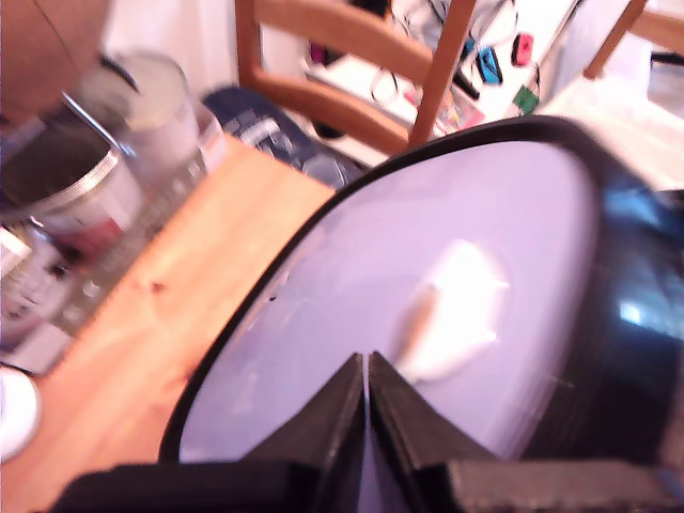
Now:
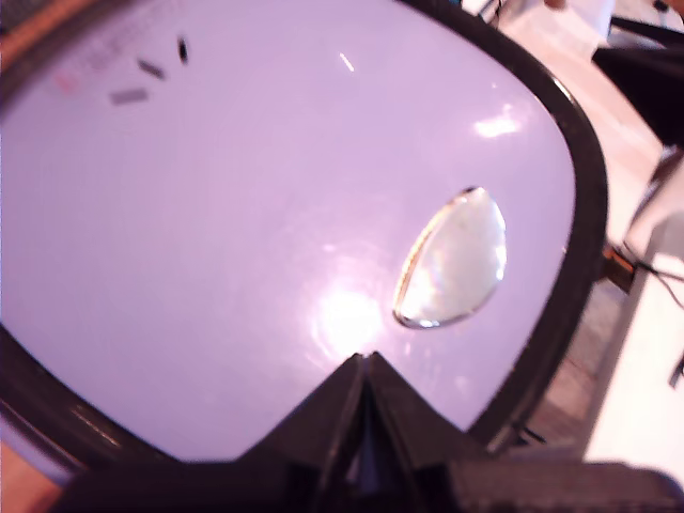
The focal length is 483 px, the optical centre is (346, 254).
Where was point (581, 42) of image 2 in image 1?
[625, 107]
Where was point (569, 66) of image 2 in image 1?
[616, 133]
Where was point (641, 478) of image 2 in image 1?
on the gripper
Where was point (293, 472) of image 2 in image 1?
on the gripper
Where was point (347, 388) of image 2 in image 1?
on the gripper
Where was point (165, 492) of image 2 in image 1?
on the gripper
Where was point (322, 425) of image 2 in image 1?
on the gripper
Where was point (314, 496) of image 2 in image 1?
on the gripper
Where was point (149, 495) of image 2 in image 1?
on the gripper
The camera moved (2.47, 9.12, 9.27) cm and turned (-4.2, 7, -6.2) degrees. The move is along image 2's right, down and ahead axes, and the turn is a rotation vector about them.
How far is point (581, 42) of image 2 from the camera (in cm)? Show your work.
Match in image 1: (625, 107)
Lens distortion: small
Without the rotation = (625, 107) rotated by (4.2, -7, 6.2) degrees = (571, 105)
Disparity in y = 105 - 42 = 63 px
Pixels from centre = 105 - 254 = -149 px
Depth = (focal length * move down - pixels from centre * move ahead) / disparity = (483 * 9.12 - (-149) * 9.27) / 63 = (4404.96 - (-1381.23)) / 63 = 5786.19 / 63 = 91.8 cm
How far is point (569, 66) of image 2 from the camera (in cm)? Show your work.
Match in image 1: (616, 133)
Lens distortion: small
Without the rotation = (616, 133) rotated by (4.2, -7, 6.2) degrees = (560, 129)
Disparity in y = 129 - 66 = 63 px
Pixels from centre = 129 - 254 = -125 px
Depth = (focal length * move down - pixels from centre * move ahead) / disparity = (483 * 9.12 - (-125) * 9.27) / 63 = (4404.96 - (-1158.75)) / 63 = 5563.71 / 63 = 88.3 cm
